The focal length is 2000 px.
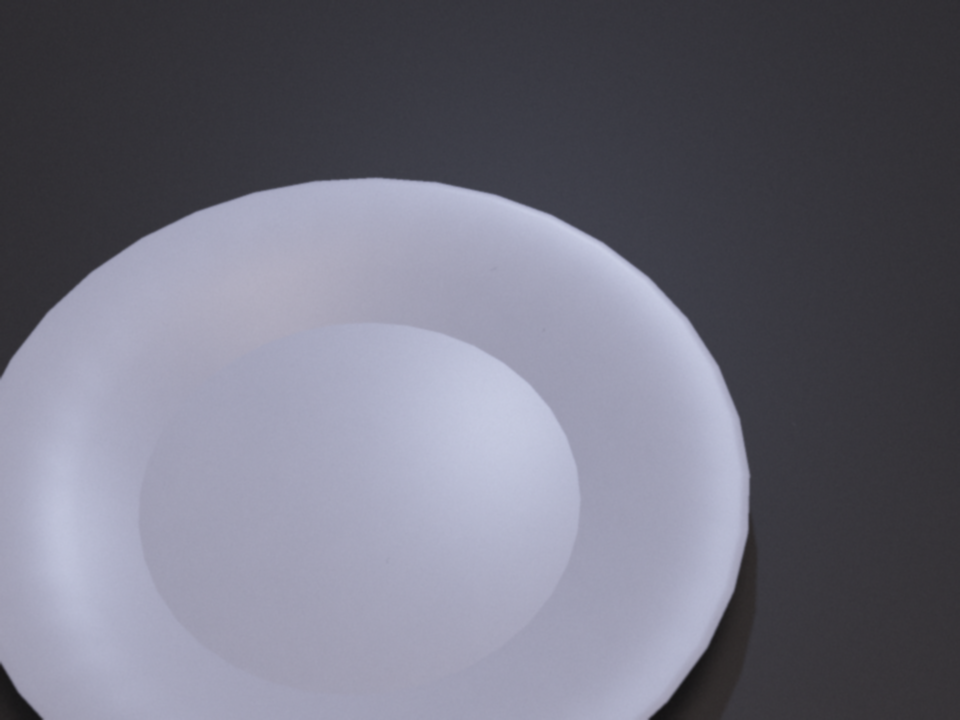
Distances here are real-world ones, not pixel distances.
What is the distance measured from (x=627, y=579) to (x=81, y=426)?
17.5cm

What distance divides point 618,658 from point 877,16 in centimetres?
29.5

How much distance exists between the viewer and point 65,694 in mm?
554

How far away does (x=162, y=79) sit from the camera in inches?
28.39

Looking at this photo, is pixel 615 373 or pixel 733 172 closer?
pixel 615 373

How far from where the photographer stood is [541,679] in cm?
56.4

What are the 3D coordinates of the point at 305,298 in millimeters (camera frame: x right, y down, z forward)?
(-57, -20, 650)

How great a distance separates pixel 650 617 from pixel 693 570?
0.020 metres

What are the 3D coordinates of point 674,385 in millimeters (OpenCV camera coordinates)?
(60, 8, 619)

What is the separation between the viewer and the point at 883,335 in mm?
650

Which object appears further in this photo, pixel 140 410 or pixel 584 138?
pixel 584 138

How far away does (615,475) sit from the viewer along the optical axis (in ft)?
1.994

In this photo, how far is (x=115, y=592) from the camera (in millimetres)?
584

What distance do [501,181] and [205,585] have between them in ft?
0.609

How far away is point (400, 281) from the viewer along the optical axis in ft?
2.141

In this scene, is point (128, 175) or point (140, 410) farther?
point (128, 175)

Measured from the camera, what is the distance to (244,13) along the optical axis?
0.741 m
